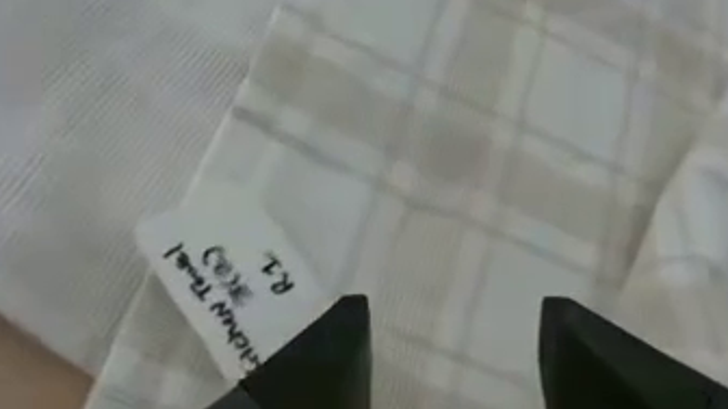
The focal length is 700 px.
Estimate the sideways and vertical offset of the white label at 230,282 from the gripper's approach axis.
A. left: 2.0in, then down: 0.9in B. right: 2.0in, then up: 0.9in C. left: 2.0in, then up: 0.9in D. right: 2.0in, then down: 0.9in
A. left: 2.0in, then down: 0.9in
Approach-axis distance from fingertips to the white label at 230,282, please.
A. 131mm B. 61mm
B. 61mm
